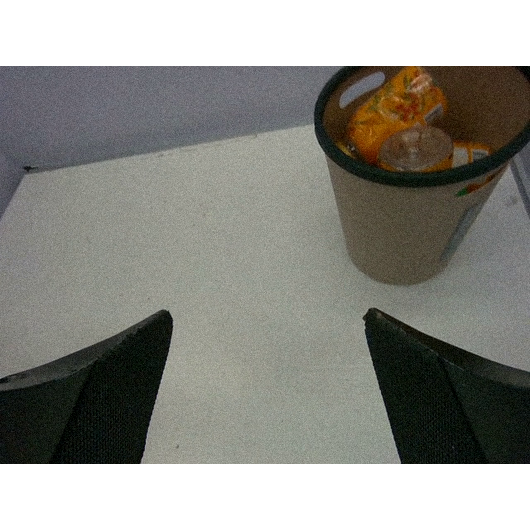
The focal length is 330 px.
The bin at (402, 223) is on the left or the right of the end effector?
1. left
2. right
2
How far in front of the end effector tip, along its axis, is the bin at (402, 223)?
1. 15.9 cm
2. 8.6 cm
1
